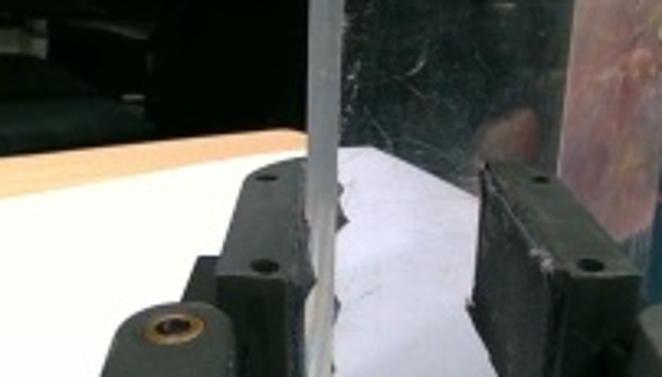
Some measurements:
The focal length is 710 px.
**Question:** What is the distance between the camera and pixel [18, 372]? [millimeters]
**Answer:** 304 mm

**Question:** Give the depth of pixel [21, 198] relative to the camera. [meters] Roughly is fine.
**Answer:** 0.45 m

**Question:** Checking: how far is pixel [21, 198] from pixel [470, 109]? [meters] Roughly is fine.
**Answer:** 0.41 m

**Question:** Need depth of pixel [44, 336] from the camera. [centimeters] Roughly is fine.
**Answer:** 33 cm

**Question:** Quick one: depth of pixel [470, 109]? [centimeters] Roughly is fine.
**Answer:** 11 cm

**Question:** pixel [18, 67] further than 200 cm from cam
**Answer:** no

